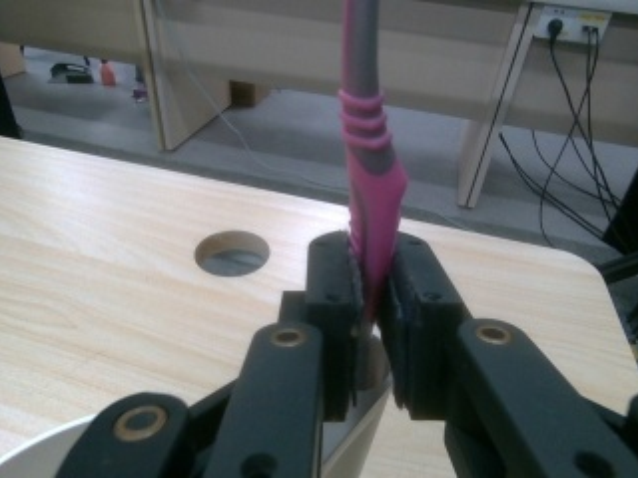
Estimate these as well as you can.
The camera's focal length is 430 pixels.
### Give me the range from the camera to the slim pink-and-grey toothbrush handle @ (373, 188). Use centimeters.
roughly 7.9 cm

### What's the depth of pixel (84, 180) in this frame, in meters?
roughly 0.353 m

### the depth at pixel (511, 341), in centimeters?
roughly 6.7 cm

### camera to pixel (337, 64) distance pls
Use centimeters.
roughly 136.4 cm

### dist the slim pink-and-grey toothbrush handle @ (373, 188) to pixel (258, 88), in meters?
roughly 2.194 m

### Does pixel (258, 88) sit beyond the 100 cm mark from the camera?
yes

